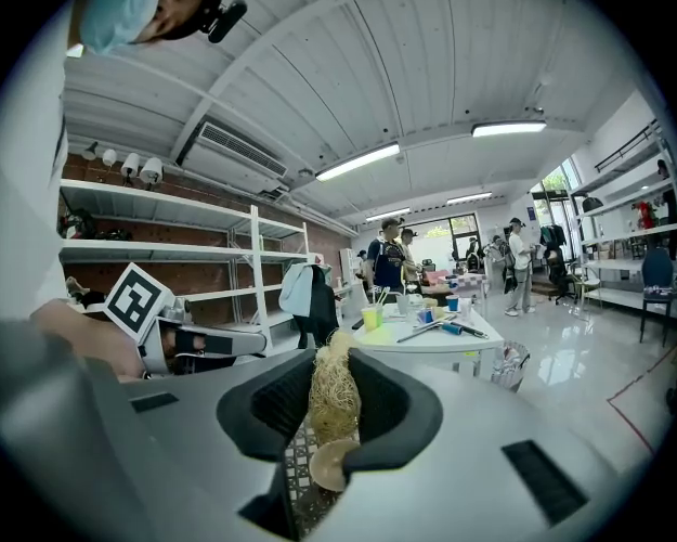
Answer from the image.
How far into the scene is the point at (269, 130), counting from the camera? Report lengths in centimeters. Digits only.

153.9

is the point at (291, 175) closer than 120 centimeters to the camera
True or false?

False.

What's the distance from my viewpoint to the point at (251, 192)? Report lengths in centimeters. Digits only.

231.0

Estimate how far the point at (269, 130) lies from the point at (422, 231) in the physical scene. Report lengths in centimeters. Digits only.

476.3

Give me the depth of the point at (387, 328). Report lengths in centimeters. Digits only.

73.4

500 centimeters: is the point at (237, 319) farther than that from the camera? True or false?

False.

